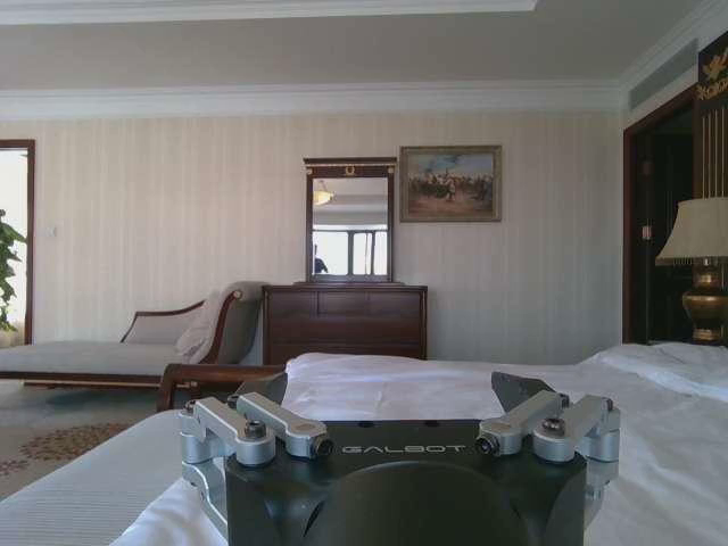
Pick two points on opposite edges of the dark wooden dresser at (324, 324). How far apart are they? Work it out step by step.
True span ≈ 111.9 cm
Edges: (264, 324), (425, 324)
Span in pixels = 425 - 264 = 161 px
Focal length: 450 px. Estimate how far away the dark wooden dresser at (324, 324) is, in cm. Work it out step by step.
Depth = focal length * true span / span in pixels = 450 * 111.9 / 161 = 312.8 cm
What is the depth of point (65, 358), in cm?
297.6
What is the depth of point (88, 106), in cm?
368.4
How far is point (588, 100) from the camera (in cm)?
349.4
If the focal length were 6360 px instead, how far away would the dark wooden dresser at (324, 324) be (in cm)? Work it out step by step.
Depth = focal length * true span / span in pixels = 6360 * 111.9 / 161 = 4420.4 cm
